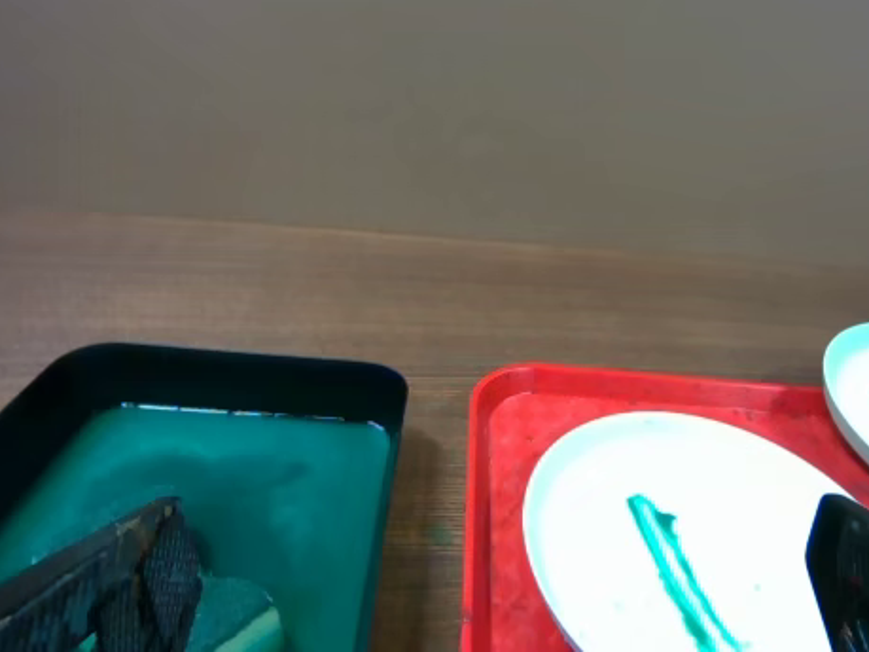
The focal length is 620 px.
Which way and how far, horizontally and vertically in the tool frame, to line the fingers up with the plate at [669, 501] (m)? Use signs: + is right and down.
[0.089, 0.166]
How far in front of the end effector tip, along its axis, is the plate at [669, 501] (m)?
0.184
